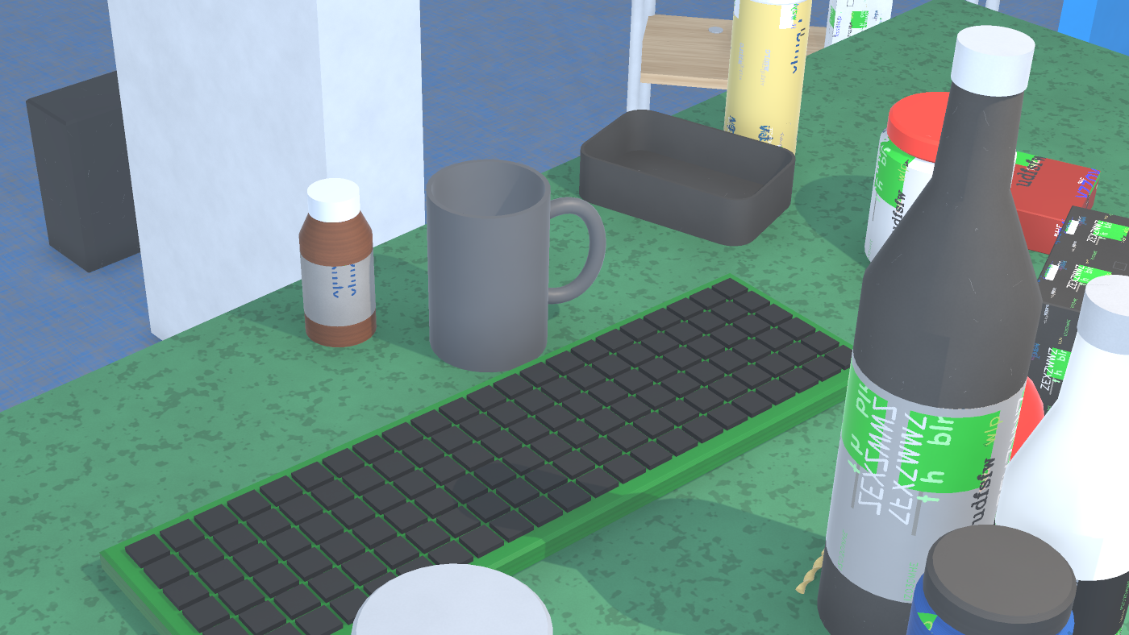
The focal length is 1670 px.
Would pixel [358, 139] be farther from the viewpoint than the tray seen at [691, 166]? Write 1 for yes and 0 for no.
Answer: 1
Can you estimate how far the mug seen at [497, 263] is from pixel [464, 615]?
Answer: 32.1 cm
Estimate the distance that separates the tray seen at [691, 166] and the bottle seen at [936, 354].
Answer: 52.7 cm
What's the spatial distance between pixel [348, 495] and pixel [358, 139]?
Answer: 116.3 cm
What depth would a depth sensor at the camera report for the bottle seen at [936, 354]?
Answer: 69.3 cm
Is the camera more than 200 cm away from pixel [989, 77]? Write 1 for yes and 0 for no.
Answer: 0
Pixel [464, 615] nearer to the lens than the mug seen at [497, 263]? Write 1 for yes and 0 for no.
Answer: 1
